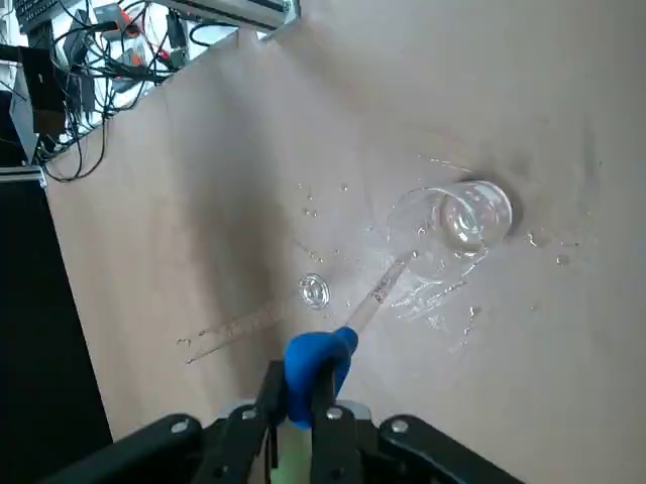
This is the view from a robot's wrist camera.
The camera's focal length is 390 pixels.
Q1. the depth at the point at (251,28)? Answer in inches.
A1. 21.6 inches

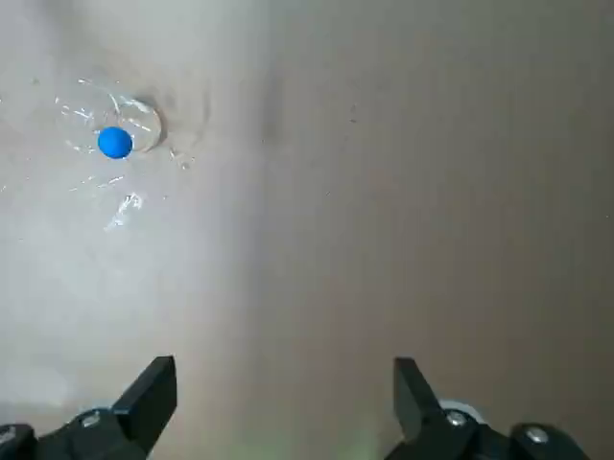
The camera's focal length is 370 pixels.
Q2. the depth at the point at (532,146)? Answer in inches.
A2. 21.6 inches

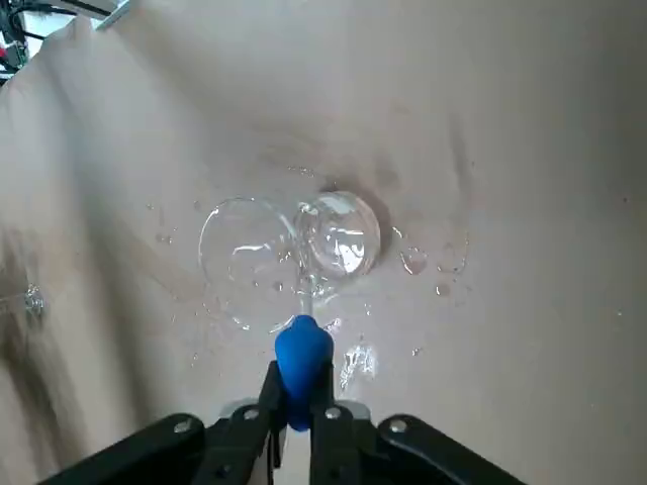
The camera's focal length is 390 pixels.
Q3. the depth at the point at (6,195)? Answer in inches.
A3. 27.3 inches

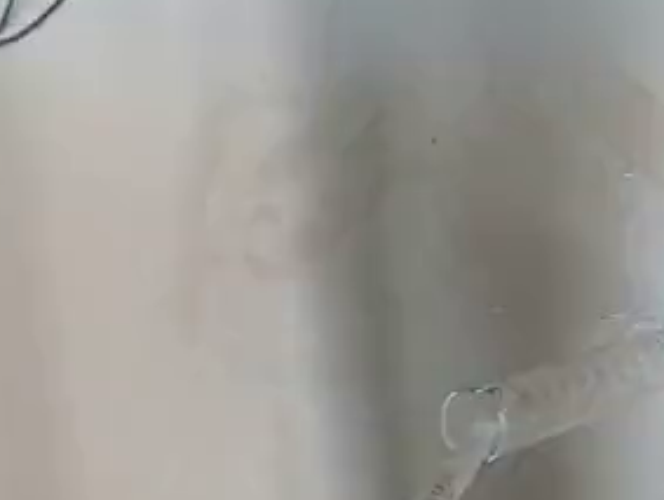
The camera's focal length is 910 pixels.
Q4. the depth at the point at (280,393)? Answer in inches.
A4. 30.9 inches

